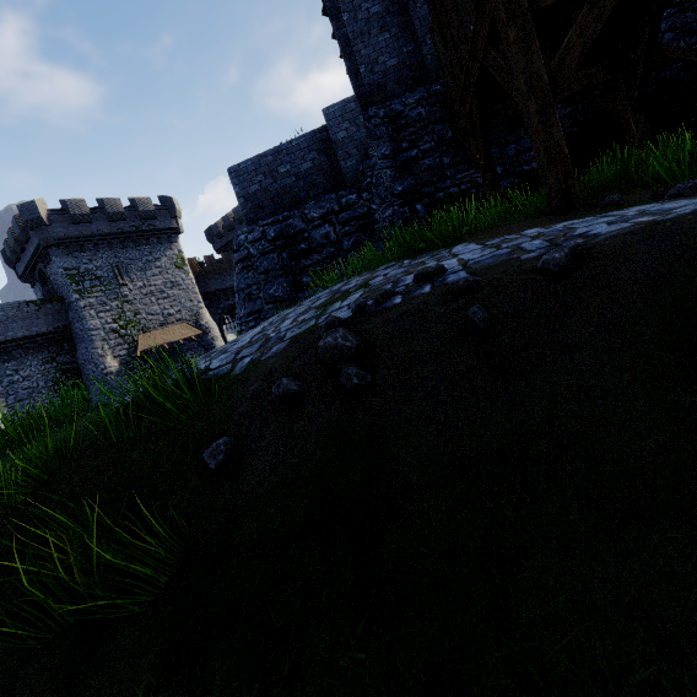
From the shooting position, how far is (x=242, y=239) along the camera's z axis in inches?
437

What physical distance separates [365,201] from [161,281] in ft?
98.2

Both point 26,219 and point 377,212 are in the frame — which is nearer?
point 377,212

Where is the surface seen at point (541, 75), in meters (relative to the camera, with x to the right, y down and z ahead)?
(2.29, -3.24, 4.46)

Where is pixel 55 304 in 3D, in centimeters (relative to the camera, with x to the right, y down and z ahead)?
(-2246, -341, 3100)

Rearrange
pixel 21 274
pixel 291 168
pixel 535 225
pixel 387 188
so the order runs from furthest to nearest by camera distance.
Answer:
pixel 21 274
pixel 291 168
pixel 387 188
pixel 535 225

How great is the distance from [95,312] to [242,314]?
2627 centimetres

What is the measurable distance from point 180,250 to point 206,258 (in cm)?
460

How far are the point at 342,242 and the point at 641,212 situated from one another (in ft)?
27.0

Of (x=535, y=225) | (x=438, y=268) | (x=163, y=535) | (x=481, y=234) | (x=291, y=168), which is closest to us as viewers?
(x=163, y=535)

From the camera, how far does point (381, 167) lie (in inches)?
411

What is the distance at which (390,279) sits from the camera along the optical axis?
4.06 metres

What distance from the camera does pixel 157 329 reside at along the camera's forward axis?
34.3 m

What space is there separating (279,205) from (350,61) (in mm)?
5889

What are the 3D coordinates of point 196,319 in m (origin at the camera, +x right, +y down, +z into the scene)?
(-14.00, -2.74, 36.90)

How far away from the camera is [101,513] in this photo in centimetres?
265

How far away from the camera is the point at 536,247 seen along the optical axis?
9.61 feet

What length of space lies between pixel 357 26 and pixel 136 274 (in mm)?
29270

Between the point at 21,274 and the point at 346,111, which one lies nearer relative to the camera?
the point at 346,111

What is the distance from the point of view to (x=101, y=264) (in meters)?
32.0

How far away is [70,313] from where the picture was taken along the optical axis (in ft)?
101

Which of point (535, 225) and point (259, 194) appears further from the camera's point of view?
point (259, 194)

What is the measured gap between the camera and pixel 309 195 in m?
11.4
